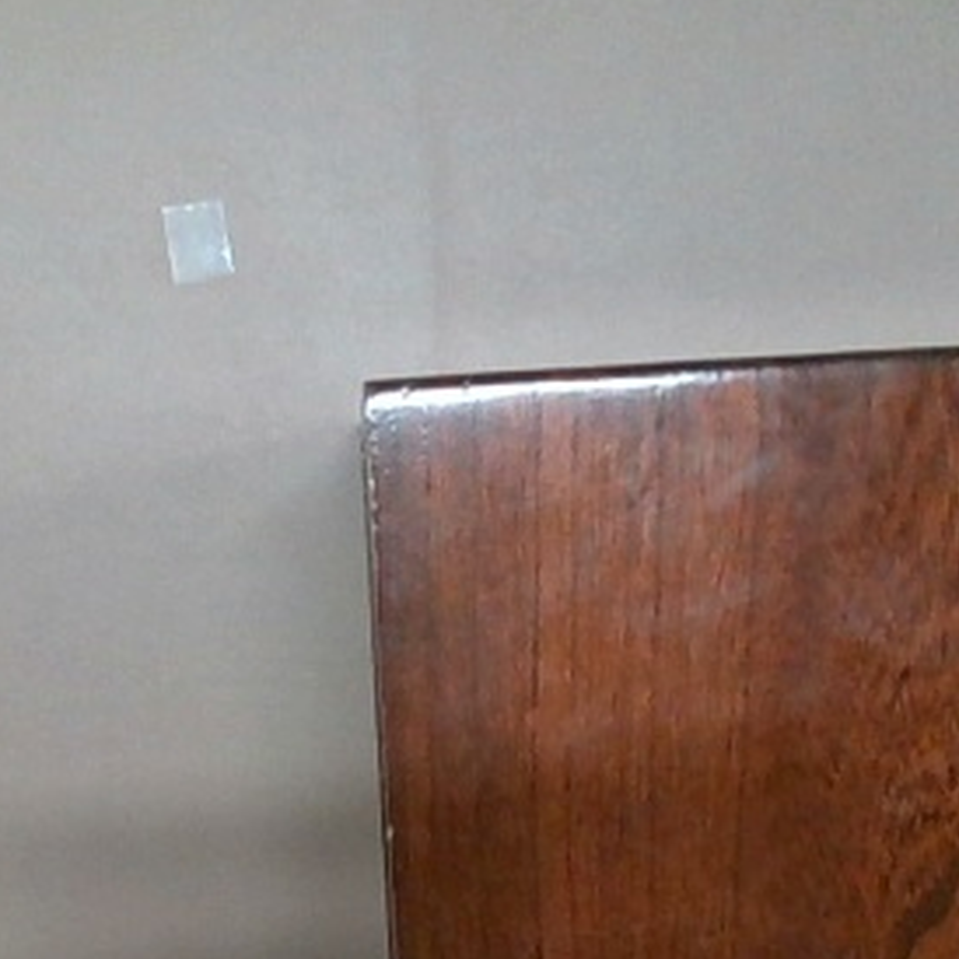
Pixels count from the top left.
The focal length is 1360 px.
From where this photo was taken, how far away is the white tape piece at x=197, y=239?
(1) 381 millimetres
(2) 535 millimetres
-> (2) 535 millimetres
